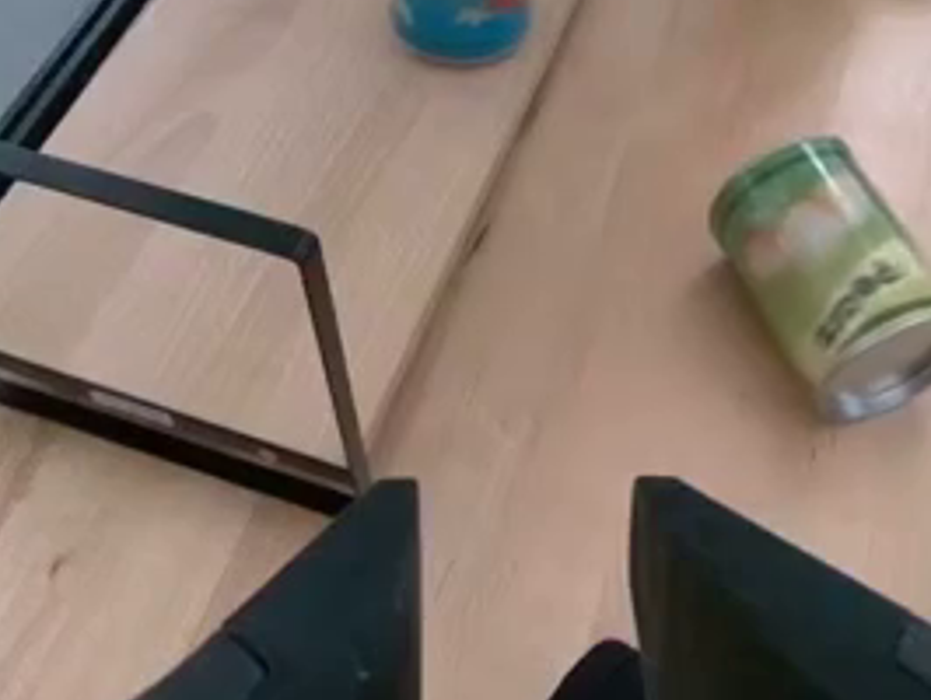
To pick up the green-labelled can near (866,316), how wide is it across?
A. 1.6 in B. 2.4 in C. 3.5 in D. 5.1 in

B

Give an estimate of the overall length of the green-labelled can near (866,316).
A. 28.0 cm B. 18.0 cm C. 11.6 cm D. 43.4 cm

C

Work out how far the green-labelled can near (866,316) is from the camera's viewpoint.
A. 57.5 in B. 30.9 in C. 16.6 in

C

